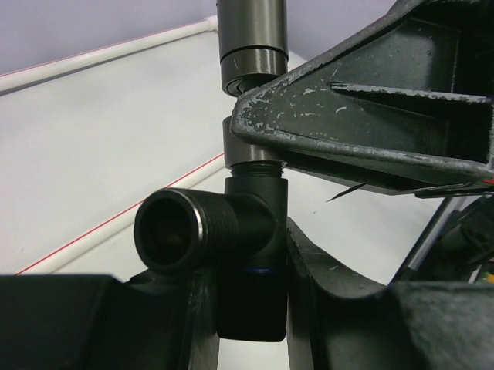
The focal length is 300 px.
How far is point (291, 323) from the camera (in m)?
0.110
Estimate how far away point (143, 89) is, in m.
0.630
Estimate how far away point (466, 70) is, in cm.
10.3
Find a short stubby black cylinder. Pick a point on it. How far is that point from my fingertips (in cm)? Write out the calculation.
Where the fingertips would meet: pixel (252, 224), depth ~ 14.9 cm
Short stubby black cylinder: pixel (251, 25), depth ~ 10.7 cm
Forward = object depth - fingertip depth = 10.7 - 14.9 = -4.2 cm
Right of the fingertips ~ -0.1 cm
Down from the fingertips ~ -7.6 cm
Distance = sqrt(forward**2 + right**2 + down**2) = sqrt((-4.2)**2 + (-0.1)**2 + (-7.6)**2) = 8.7 cm
